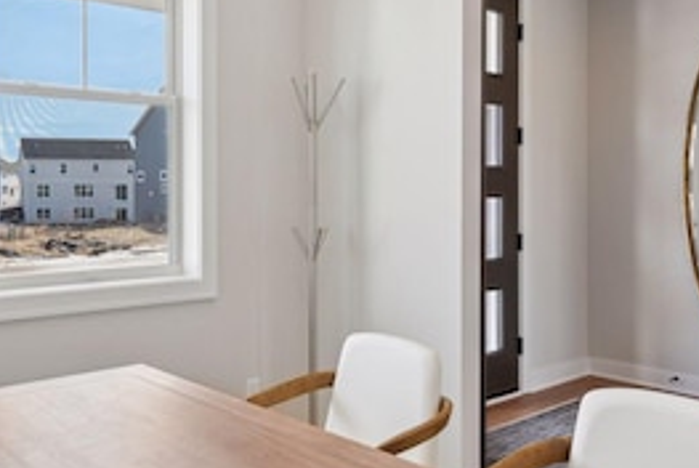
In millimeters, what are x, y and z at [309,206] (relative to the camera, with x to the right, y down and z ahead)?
(-213, -135, 3555)

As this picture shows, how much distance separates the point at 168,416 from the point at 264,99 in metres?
1.99

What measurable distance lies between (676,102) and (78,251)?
399cm

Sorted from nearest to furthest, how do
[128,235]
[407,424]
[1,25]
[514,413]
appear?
[407,424] < [1,25] < [128,235] < [514,413]

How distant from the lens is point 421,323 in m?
3.19

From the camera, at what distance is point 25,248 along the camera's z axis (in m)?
2.68

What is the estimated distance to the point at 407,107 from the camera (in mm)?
3197

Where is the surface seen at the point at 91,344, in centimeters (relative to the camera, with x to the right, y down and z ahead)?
(-100, 43, 275)

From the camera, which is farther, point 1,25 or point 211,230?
point 211,230

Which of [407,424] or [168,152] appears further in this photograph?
[168,152]

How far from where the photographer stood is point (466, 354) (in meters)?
3.08

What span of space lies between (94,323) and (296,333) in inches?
42.2

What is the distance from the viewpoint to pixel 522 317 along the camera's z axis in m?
5.15

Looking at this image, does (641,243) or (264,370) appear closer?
(264,370)

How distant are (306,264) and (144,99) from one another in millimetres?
1099

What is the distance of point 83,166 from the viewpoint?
2869 mm

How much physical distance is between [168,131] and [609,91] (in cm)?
344

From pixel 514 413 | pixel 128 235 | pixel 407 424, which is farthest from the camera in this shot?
pixel 514 413

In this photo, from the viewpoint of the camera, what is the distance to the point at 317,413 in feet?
11.7

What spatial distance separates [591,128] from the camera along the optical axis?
18.4ft

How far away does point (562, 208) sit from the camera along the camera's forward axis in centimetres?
541

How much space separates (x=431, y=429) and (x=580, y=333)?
384 cm

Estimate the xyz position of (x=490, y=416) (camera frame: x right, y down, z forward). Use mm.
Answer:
(744, 1032, 4635)
